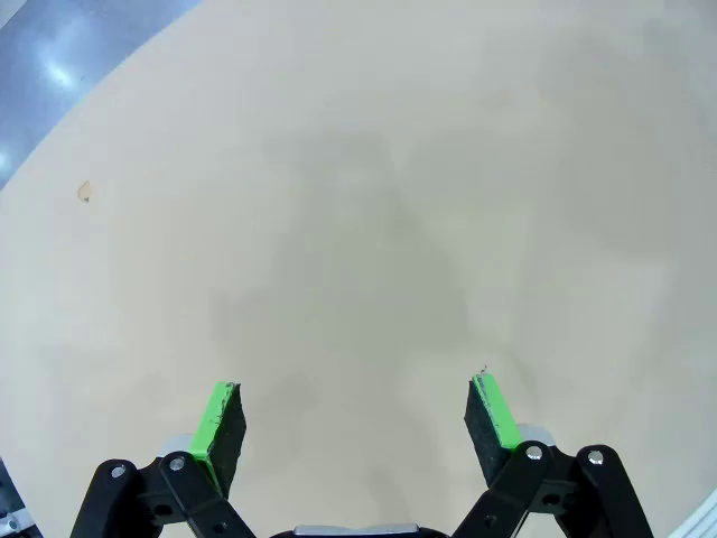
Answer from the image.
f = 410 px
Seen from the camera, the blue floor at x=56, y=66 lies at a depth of 126.4 cm.
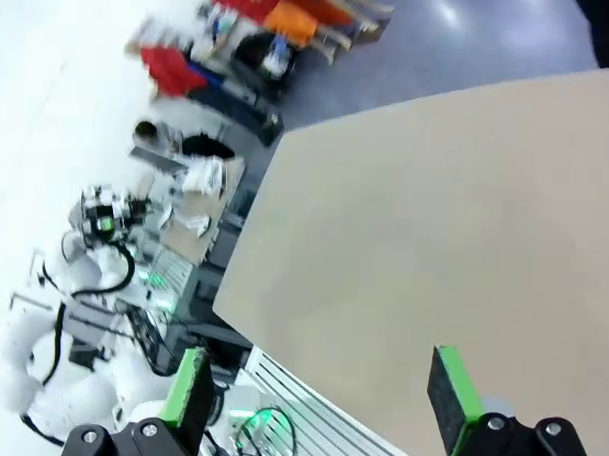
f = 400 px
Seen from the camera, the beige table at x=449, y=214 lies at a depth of 58.2 cm.
